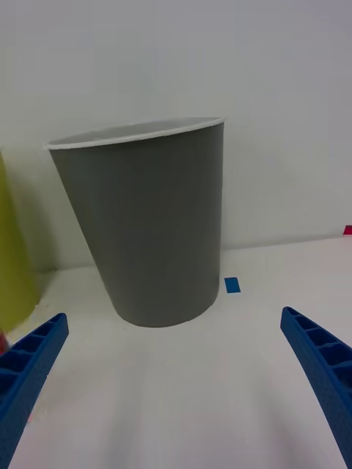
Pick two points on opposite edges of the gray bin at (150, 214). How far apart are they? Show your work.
Actual size ≈ 28.1 cm
Opposite edges: (134, 125), (159, 326)
Size in the image = √((159 − 134)² + (326 − 125)²) = 203 px
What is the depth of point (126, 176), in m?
0.265
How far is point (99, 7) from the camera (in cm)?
36.2
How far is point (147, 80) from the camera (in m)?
0.397
